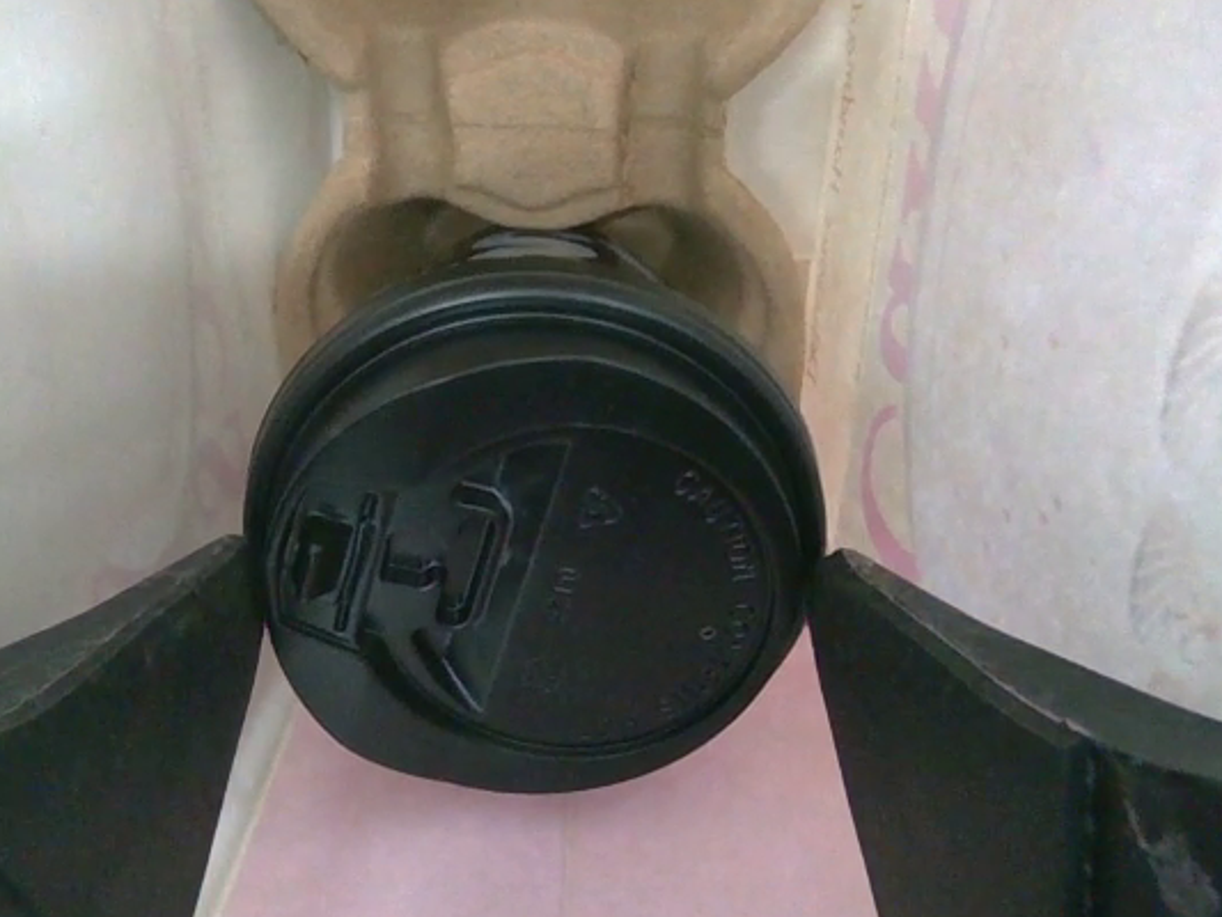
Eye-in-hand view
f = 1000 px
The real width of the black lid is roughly 0.080 m.
